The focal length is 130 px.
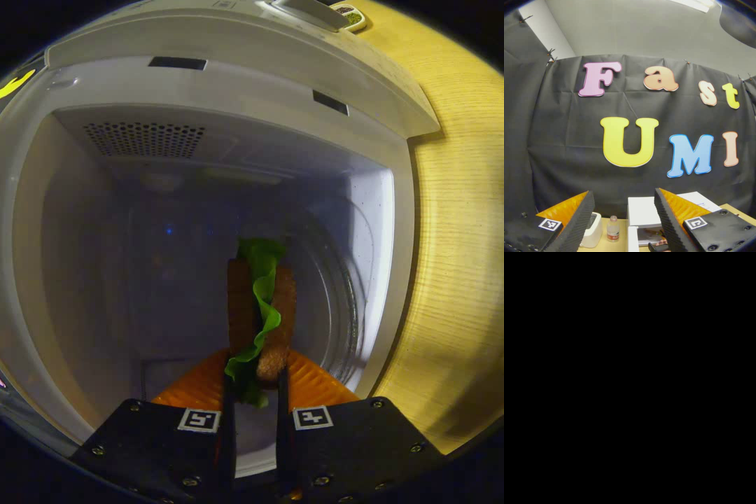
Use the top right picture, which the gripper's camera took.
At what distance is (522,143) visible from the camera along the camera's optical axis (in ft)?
1.95

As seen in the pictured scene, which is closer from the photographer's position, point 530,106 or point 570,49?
point 530,106

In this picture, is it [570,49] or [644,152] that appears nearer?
[644,152]

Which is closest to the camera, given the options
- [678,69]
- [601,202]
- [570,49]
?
[601,202]

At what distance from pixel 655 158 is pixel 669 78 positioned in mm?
667

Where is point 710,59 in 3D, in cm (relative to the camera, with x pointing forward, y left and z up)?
(188.9, -166.4, 157.6)

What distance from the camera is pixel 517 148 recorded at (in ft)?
1.78

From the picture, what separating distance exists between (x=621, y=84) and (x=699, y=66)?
0.82 meters

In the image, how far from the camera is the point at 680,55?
2.01 metres

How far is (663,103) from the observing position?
2.764 feet

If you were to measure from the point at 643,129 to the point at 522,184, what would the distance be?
895mm

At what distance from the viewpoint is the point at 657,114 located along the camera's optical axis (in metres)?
0.82

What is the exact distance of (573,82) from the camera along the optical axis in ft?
2.73

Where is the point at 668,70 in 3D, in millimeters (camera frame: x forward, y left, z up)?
(902, -307, 501)

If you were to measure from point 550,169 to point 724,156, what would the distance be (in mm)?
1260

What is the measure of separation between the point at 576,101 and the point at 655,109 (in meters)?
0.54

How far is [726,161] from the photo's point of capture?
0.76 metres

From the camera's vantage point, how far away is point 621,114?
809mm

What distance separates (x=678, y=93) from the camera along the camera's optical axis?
86.8cm

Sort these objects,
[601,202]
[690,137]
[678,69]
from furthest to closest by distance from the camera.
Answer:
[678,69]
[690,137]
[601,202]

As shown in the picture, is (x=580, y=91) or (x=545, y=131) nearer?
(x=545, y=131)

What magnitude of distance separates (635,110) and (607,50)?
2.12 meters

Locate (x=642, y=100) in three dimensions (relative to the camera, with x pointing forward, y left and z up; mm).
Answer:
(842, -87, 196)
